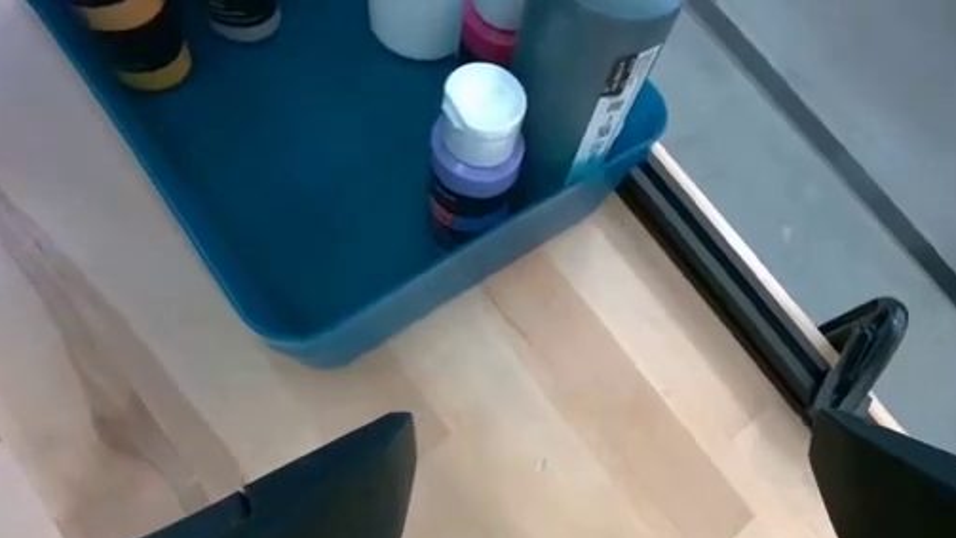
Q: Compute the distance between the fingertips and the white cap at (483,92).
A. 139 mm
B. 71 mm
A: A
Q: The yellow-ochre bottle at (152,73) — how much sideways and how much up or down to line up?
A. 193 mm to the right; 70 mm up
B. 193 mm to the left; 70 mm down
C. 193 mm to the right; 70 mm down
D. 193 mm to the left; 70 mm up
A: D
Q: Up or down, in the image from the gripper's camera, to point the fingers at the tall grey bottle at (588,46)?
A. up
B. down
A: A
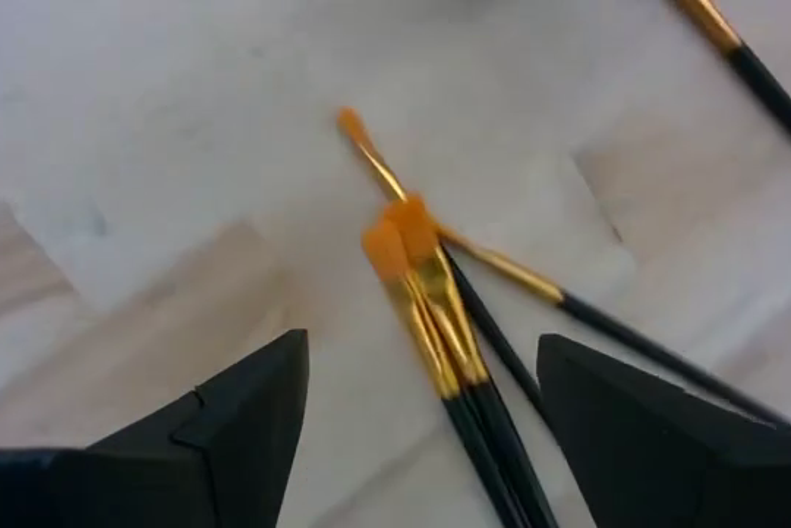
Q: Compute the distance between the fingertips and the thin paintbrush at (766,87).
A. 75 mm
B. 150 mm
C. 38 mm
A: B
